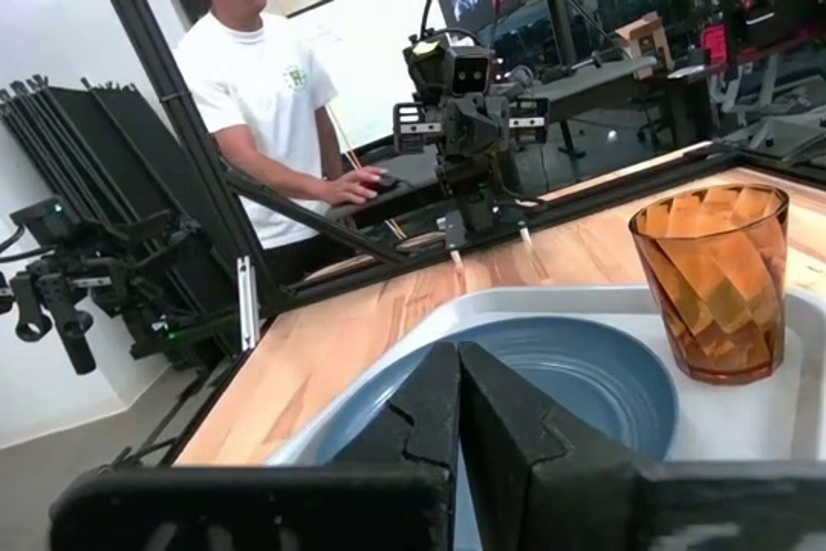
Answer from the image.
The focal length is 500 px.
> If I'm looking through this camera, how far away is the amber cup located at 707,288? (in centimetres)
30.2 cm
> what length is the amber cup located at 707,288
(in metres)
0.133 m
